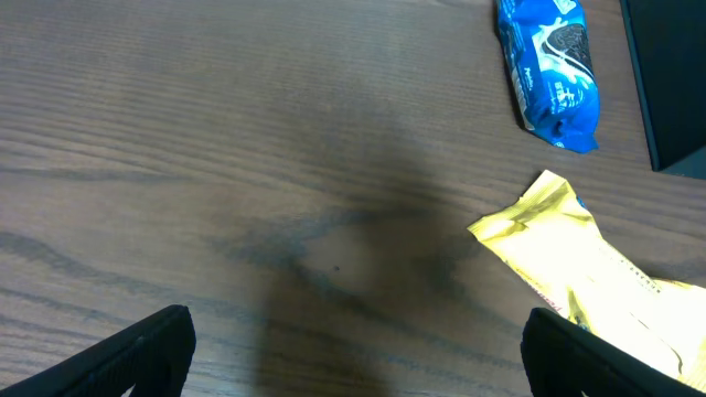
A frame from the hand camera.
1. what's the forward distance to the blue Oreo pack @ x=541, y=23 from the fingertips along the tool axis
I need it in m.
0.193
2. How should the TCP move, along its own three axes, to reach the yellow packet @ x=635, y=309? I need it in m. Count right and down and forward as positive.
(0.133, 0.048, 0.057)
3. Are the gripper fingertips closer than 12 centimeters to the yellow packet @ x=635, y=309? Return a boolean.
false
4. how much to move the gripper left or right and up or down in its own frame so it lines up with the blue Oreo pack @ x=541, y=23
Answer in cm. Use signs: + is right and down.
(12.4, -7.3)
